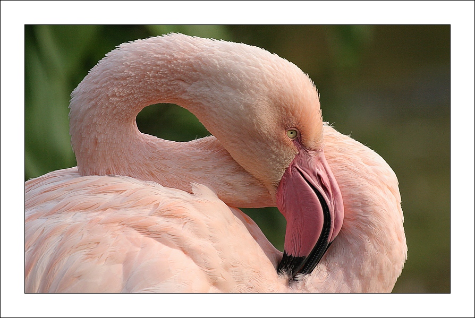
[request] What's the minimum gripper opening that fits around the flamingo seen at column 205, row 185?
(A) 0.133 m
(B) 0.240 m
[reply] (B)
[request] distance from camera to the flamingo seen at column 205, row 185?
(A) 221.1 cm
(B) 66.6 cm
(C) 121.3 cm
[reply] (B)
